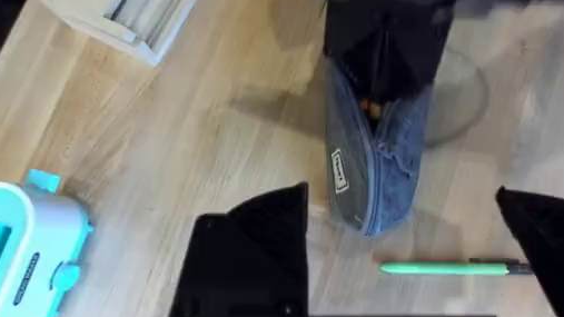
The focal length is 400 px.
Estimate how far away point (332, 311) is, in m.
0.380
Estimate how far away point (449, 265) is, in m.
0.376
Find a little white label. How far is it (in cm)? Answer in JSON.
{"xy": [337, 161], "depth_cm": 34.7}
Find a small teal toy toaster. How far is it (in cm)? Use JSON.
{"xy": [22, 224], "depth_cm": 31.6}
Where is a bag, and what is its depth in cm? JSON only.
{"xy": [374, 156], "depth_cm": 31.2}
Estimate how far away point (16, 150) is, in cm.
42.8
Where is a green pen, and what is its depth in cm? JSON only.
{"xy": [481, 267], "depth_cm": 37.4}
